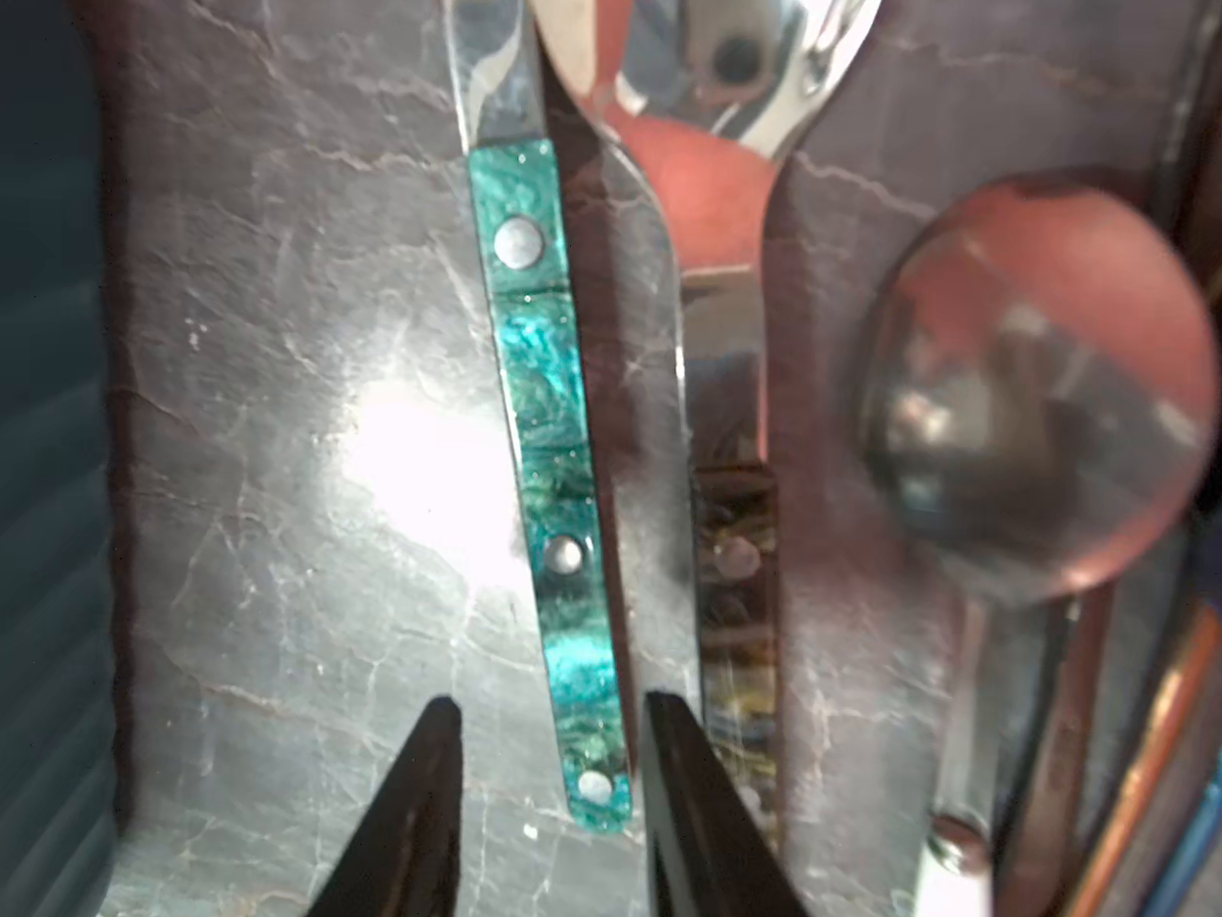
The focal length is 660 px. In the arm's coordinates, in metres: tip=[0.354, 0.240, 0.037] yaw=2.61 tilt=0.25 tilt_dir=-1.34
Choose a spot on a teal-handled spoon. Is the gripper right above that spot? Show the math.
Teal-handled spoon: pixel (543, 397)
Going straight down, the gripper lands at: (569, 661)
Gap right in the image ≈ -0.005 m
Gap up in the image ≈ 0.044 m
Image right, in the arm's axes = (cos(yaw), sin(yaw)) = (cos(2.61), sin(2.61)) = (-0.862, 0.507)
Image up, in the arm's axes = (-sin(yaw), cos(yaw)) = (-0.507, -0.862)
Move = gap right · image right + gap up · image up = -0.005 · (-0.862, 0.507) + 0.044 · (-0.507, -0.862) = (-0.018, -0.040) m
Target = tip + move = (0.354, 0.240) + (-0.018, -0.040) = (0.336, 0.200) m
Length of the move = √((-0.018)² + (-0.040)²) = 0.044 m
Lined up (within 0.02 m)? 0.044 ≥ 0.02, so no
